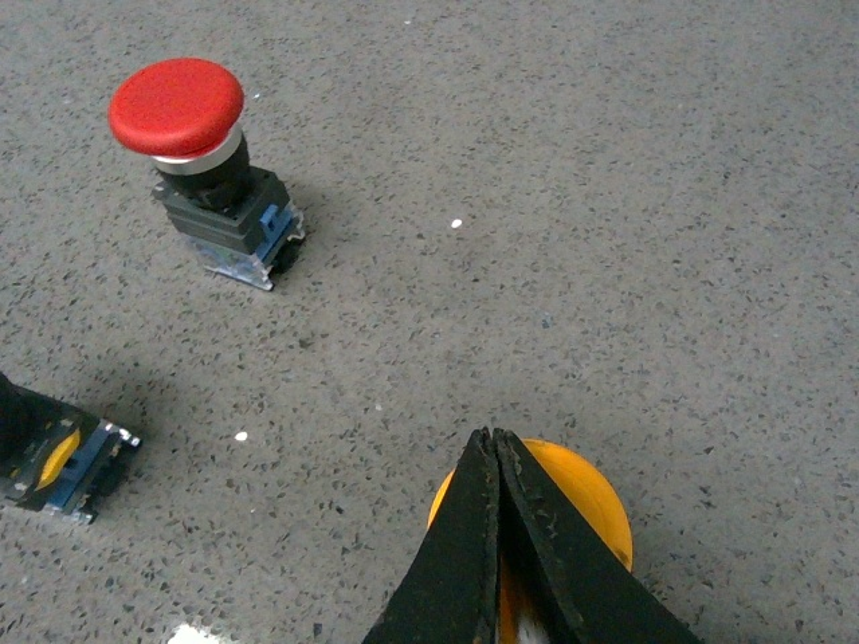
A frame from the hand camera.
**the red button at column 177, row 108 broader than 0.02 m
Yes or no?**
Yes

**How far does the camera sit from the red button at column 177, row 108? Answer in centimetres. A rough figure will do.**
Its depth is about 15 cm.

